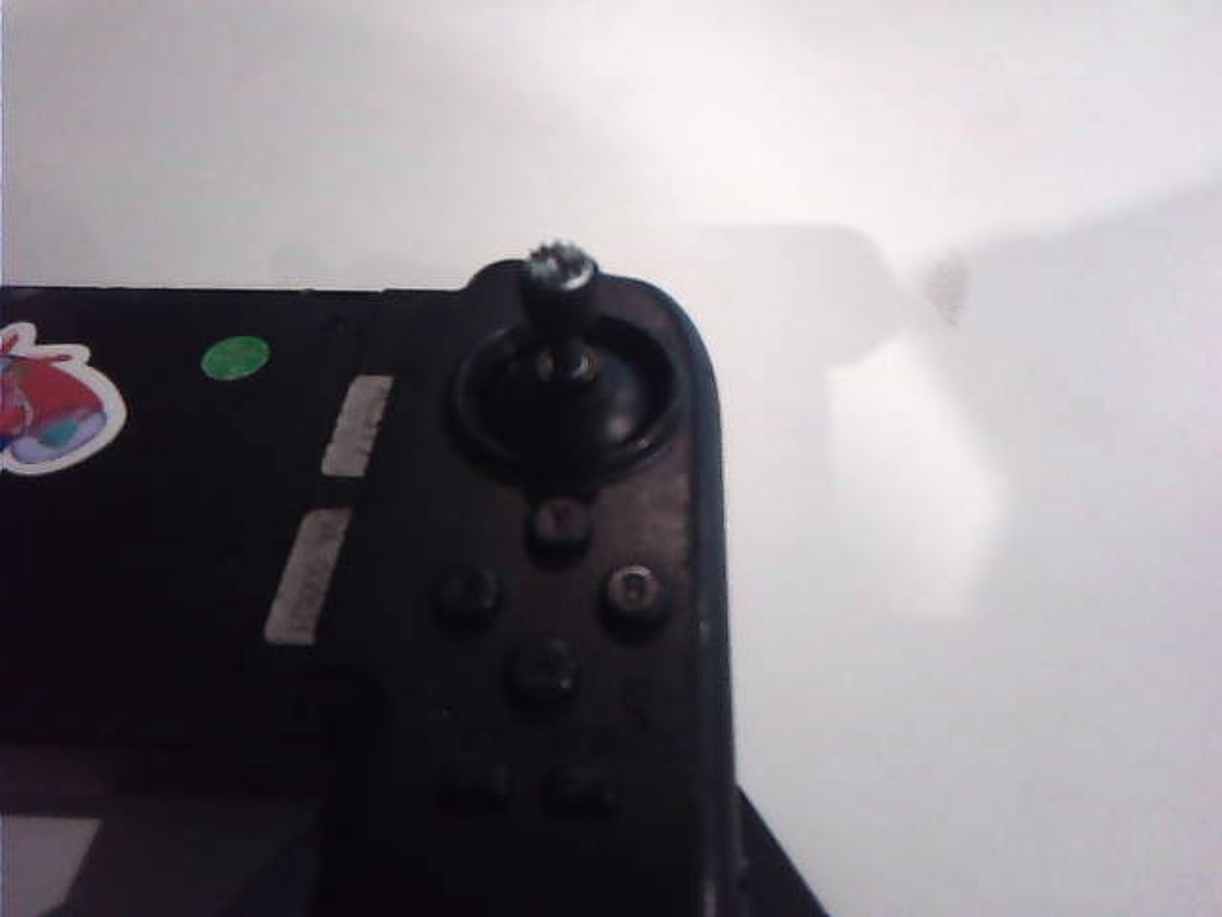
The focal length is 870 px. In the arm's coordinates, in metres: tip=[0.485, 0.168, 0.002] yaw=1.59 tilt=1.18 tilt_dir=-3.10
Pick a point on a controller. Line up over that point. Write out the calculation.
Controller: pixel (379, 553)
Going straight down, the gripper lands at: (540, 794)
Offset right in the image: about -0.018 m
Offset up in the image: about 0.020 m
Image right, in the arm's axes = (cos(yaw), sin(yaw)) = (cos(1.59), sin(1.59)) = (-0.019, 1.000)
Image up, in the arm's axes = (-sin(yaw), cos(yaw)) = (-1.000, -0.019)
Move = offset right * image right + offset up * image up = -0.018 * (-0.019, 1.000) + 0.020 * (-1.000, -0.019) = (-0.020, -0.018) m
Goal = tip + move = (0.485, 0.168) + (-0.020, -0.018) = (0.465, 0.150) m
Distance to move = sqrt((-0.020)^2 + (-0.018)^2) = 0.027 m
Lined up to begin with (within 0.02 m)? 0.027 >= 0.02, so no
